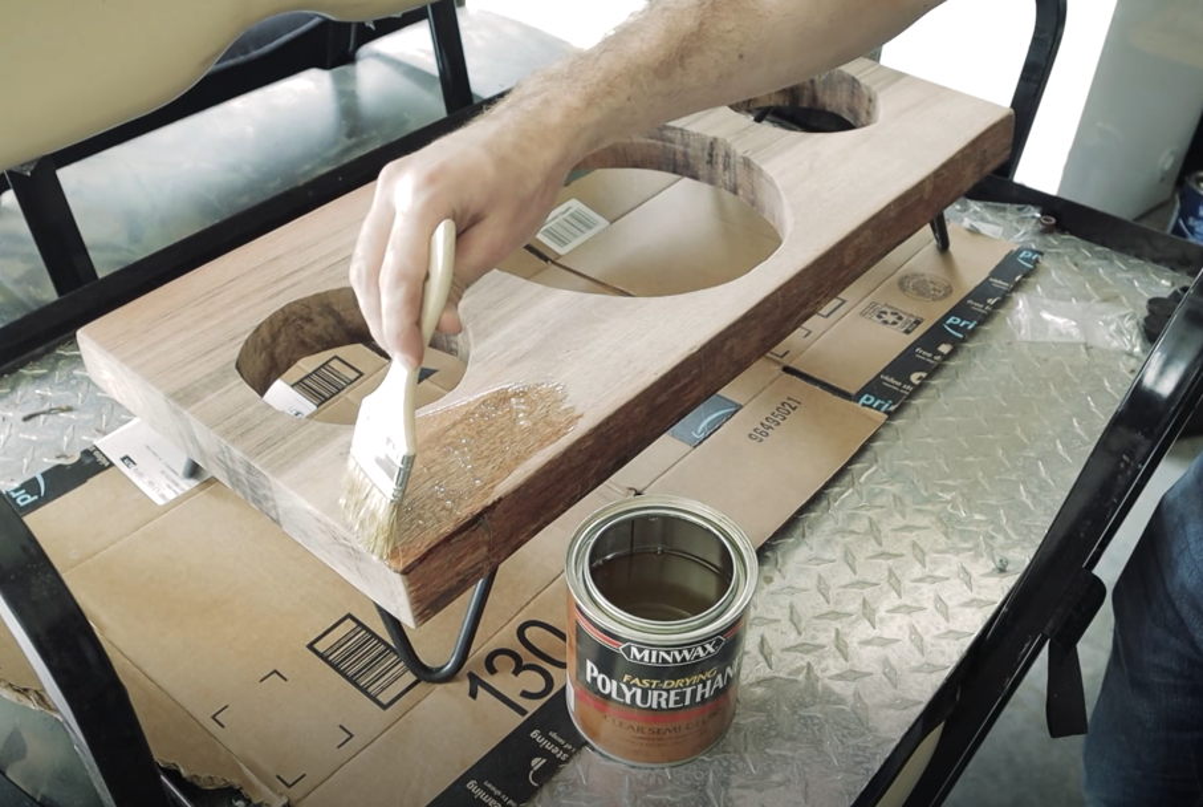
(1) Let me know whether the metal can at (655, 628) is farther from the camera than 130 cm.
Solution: nope
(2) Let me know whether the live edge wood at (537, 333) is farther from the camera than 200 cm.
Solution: nope
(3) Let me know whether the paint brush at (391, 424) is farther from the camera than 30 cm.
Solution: yep
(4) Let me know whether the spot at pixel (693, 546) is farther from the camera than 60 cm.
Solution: yep
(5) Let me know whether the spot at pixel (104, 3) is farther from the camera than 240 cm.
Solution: nope
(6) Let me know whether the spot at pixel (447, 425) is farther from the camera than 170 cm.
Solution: nope
